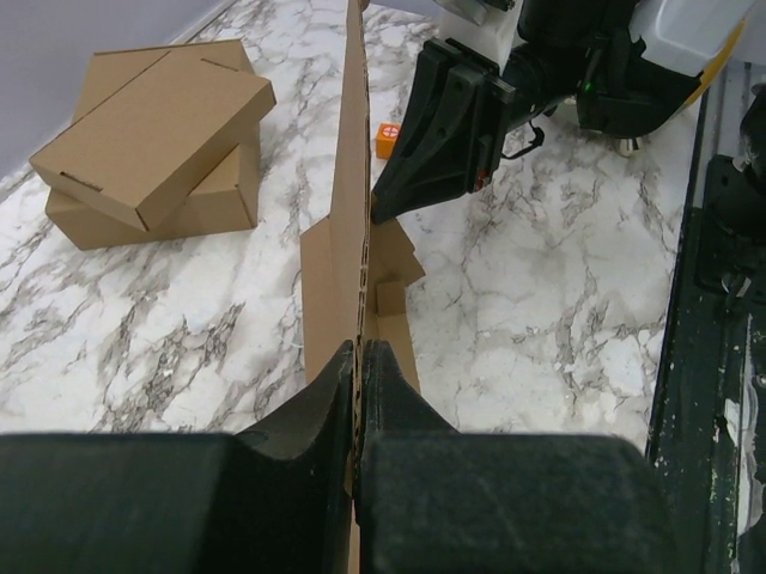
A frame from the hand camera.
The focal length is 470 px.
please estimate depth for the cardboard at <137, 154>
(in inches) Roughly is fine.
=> 17 inches
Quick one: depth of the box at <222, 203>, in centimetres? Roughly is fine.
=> 46 centimetres
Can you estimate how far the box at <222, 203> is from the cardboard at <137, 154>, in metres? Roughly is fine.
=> 0.08 metres
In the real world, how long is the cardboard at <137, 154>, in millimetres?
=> 207 millimetres
